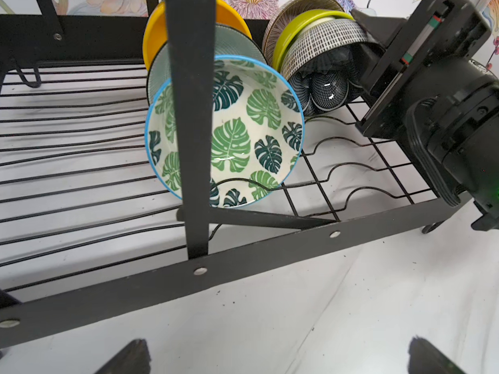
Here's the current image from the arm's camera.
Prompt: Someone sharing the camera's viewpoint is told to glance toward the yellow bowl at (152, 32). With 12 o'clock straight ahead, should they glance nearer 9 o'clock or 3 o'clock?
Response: 9 o'clock

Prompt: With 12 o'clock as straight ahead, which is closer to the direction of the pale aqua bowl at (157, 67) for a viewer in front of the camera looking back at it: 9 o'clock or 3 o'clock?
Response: 3 o'clock

